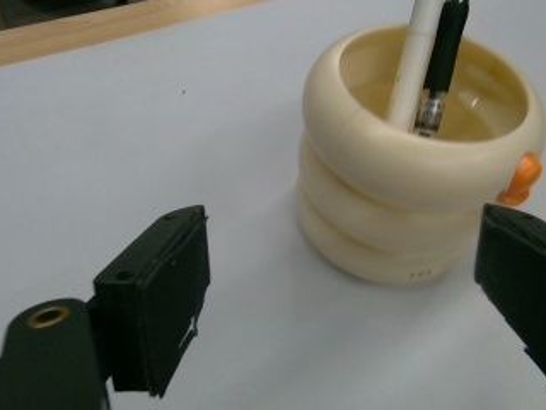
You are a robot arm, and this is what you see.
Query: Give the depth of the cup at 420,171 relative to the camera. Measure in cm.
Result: 12.6 cm.
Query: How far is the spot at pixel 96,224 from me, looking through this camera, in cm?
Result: 22.4 cm.
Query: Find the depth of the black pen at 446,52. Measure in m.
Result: 0.158 m.
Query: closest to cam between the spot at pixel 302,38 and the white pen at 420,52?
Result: The white pen at 420,52.
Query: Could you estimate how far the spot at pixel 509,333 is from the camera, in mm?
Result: 183 mm.
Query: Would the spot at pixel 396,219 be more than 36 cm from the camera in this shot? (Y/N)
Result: N.
